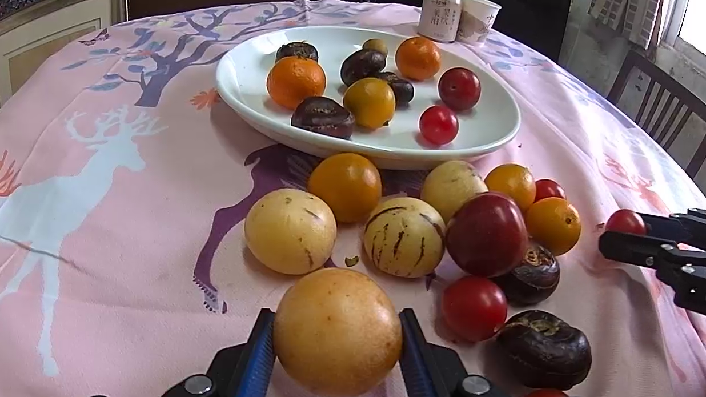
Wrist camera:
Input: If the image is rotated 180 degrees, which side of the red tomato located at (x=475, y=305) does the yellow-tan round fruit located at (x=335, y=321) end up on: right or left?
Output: Right.
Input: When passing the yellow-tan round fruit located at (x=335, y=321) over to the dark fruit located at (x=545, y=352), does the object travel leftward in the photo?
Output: No.
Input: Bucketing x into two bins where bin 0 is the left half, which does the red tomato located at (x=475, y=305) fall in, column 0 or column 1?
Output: Column 1.
